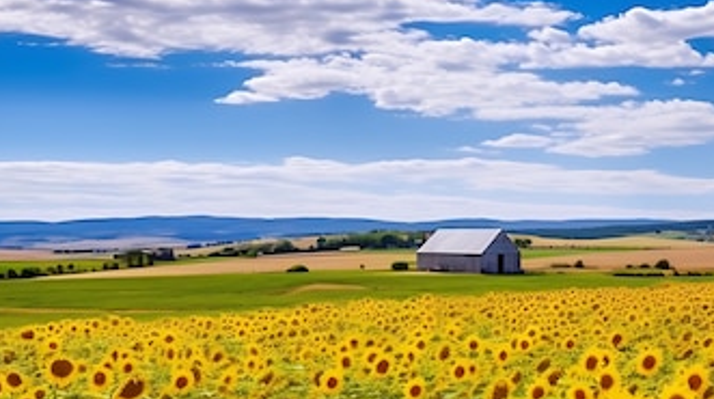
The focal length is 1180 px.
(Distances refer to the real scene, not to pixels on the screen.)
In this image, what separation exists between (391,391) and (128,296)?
191 feet

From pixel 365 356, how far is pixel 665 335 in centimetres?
432

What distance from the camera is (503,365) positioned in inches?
491

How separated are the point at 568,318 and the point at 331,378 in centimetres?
842

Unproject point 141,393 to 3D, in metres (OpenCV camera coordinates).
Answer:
(-1.90, 1.73, 10.71)

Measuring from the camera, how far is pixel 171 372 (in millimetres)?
12870

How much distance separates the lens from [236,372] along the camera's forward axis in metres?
12.5

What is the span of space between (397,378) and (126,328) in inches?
384

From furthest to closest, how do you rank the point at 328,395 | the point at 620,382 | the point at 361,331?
1. the point at 361,331
2. the point at 328,395
3. the point at 620,382

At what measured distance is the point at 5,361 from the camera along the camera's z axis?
1620 cm

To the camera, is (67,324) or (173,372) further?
(67,324)

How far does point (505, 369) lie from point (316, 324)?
8.89 metres

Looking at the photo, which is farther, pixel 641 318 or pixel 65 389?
pixel 641 318

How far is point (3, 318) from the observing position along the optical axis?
2018 inches

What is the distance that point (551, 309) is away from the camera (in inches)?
840

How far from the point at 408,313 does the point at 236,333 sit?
4674mm

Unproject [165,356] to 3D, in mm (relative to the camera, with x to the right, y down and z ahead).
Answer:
(-2266, 1877, 14308)

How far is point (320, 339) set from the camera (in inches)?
647

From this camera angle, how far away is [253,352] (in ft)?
49.2

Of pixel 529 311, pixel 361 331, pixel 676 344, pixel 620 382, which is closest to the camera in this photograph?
pixel 620 382

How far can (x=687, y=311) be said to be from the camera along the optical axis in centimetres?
1890

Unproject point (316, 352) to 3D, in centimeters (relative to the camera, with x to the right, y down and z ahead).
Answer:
(-51, 192, 1490)
